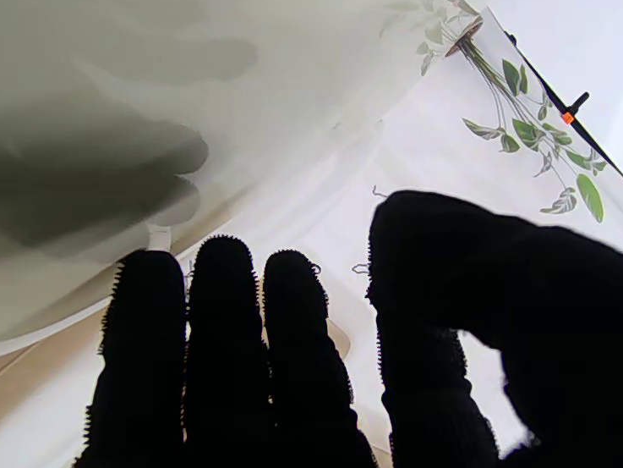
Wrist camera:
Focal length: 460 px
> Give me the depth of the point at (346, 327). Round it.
49 cm.
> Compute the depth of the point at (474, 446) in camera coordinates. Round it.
9 cm.
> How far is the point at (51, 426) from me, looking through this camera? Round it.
32 cm.
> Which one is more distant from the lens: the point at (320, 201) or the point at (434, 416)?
The point at (320, 201).
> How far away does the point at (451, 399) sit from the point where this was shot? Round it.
10 cm.
